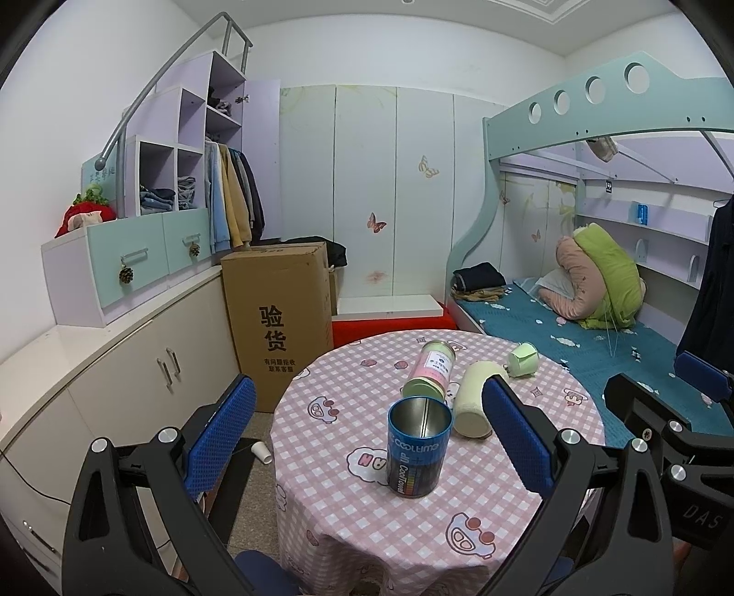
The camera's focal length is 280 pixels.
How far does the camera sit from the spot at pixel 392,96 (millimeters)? 1526
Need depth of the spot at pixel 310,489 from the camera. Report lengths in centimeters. 28.3
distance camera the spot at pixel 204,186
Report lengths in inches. 44.5
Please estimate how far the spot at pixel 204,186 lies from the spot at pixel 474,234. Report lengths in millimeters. 1679
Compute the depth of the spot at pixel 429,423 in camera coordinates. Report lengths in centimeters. 26.8
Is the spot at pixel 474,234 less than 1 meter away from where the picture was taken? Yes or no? No.
